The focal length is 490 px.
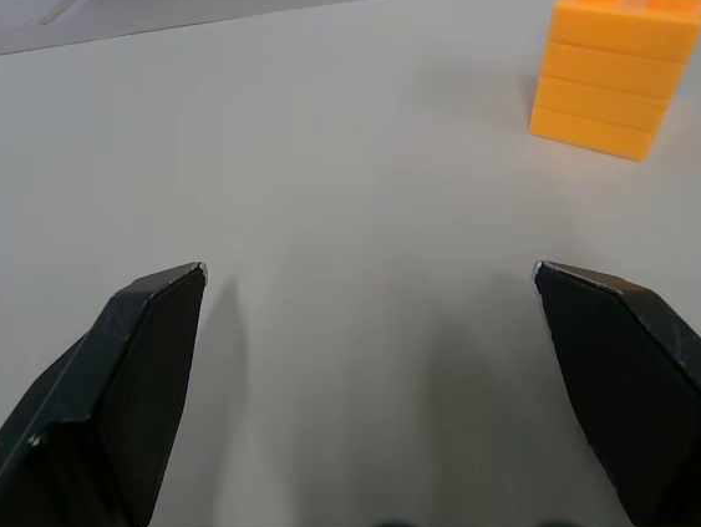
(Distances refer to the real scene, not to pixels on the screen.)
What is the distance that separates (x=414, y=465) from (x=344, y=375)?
0.022 meters

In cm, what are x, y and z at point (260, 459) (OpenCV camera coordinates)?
(-1.7, 3.7, 9.3)

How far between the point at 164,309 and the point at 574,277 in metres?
0.071

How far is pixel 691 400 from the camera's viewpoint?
0.062 metres

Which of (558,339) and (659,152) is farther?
(659,152)

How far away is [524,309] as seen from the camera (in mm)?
106

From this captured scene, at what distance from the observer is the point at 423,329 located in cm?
10.6

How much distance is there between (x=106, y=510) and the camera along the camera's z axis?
0.208 ft

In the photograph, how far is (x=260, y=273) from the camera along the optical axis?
0.122 metres

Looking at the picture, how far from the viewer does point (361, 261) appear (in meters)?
0.120

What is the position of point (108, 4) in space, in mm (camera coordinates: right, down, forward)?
(-134, -144, 263)

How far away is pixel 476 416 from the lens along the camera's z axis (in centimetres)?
9.3

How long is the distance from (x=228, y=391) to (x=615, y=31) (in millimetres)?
119

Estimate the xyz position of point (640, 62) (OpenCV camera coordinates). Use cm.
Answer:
(6.8, -4.7, 11.5)

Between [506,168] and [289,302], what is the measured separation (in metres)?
0.070

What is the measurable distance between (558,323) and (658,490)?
3.3 centimetres

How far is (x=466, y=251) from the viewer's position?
11.9 cm

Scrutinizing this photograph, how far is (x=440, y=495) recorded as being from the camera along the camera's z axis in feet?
0.281

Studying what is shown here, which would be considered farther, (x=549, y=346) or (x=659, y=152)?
(x=659, y=152)

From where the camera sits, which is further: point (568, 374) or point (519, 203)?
point (519, 203)

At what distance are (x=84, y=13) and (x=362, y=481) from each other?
11.37 inches
